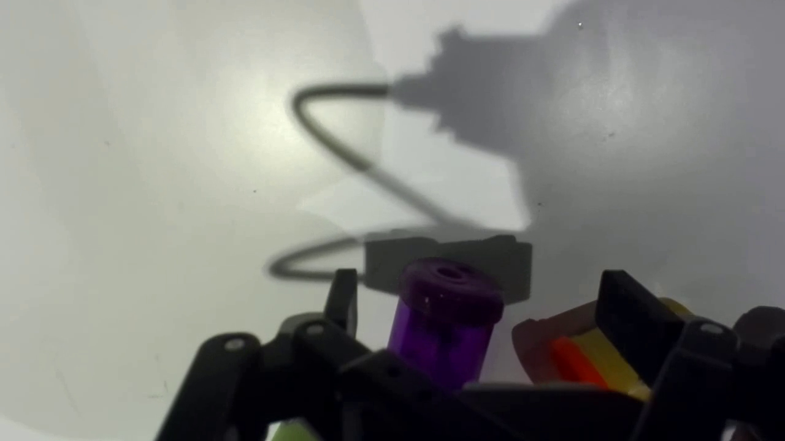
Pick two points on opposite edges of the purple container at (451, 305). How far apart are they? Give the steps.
Actual span: about 4.2 cm
Opposite edges: (397, 305), (490, 339)
Span in pixels = sqrt((490 - 397)^2 + (339 - 305)^2) = 99 px
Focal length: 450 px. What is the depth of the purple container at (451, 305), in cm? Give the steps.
Distance from the camera = focal length * actual span / span in pixels = 450 * 4.2 / 99 = 19.1 cm
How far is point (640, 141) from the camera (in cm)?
20.0
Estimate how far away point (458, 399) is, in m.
0.084
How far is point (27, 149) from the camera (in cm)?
21.0
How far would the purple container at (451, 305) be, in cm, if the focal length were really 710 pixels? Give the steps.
Distance from the camera = focal length * actual span / span in pixels = 710 * 4.2 / 99 = 30.1 cm
